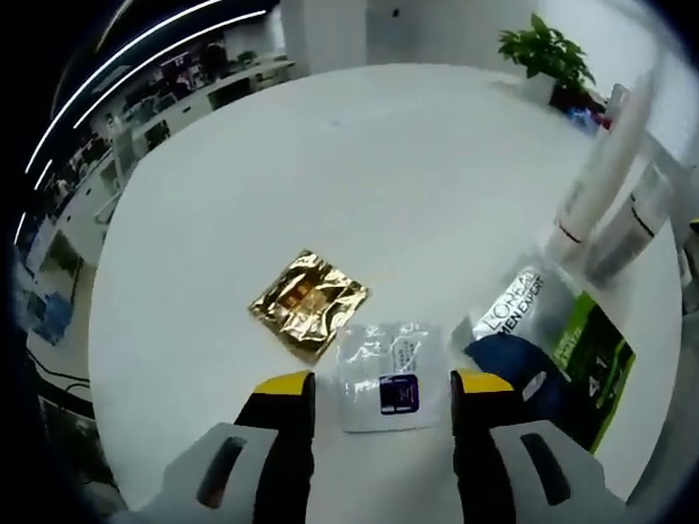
**So how far away from us is the gold foil sachet at (307, 300) in this picture? Answer in a sentence.**
Judging by eye, the gold foil sachet at (307, 300) is 15.7 centimetres from the camera.

**So how far away from us is the dark label at (400, 395) in this picture? Answer in a sentence.**
Judging by eye, the dark label at (400, 395) is 11.6 centimetres from the camera.

**So how far away from us is point (357, 229) in this picture? Answer in a sentence.**
Judging by eye, point (357, 229) is 18.9 centimetres from the camera.

**So how far away from us is point (506, 153) in this picture? Answer in a sentence.**
Judging by eye, point (506, 153) is 25.4 centimetres from the camera.

